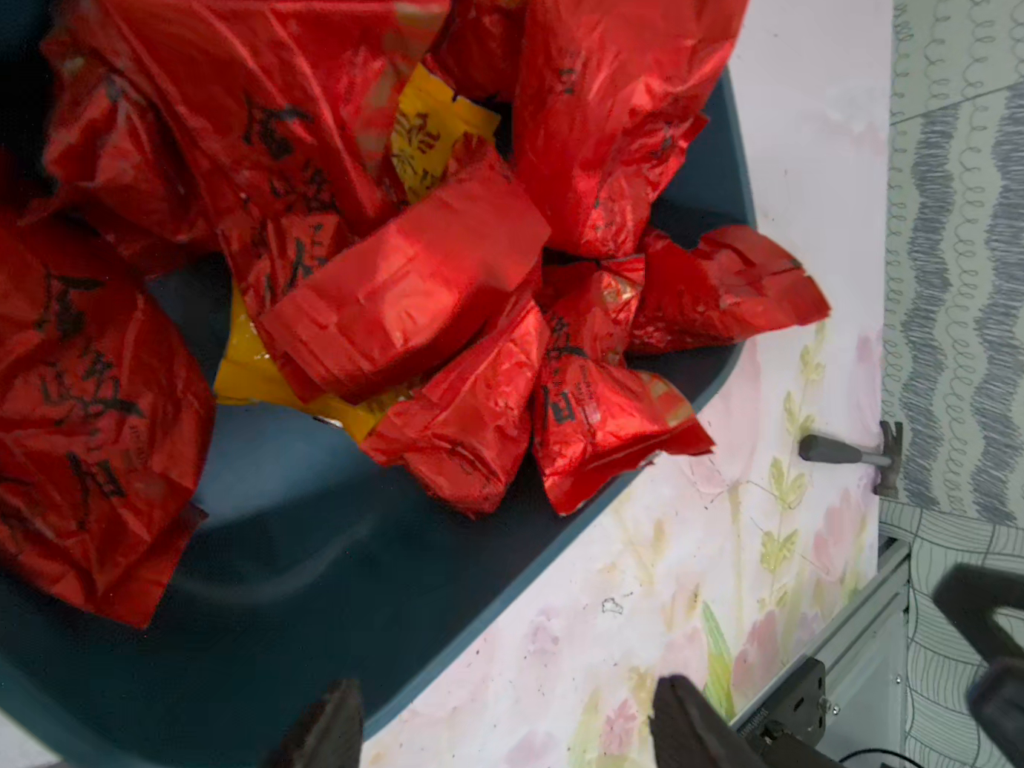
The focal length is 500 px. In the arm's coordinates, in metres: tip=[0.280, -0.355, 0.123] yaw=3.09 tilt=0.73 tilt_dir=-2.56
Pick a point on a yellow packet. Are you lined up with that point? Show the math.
Yellow packet: at (435, 115)
Going straight down, the gripper lands at: (350, 568)
Gap right in the image ~ 0.022 m
Gap up in the image ~ 0.136 m
Image right, in the arm's axes = (cos(yaw), sin(yaw)) = (cos(3.09), sin(3.09)) = (-0.999, 0.052)
Image up, in the arm's axes = (-sin(yaw), cos(yaw)) = (-0.052, -0.999)
Move = gap right * image right + gap up * image up = 0.022 * (-0.999, 0.052) + 0.136 * (-0.052, -0.999) = (-0.029, -0.135) m
New position = tip + move = (0.280, -0.355) + (-0.029, -0.135) = (0.251, -0.490) m
Length of the move = sqrt((-0.029)**2 + (-0.135)**2) = 0.138 m
Lined up (within 0.02 m)? 0.138 >= 0.02, so no
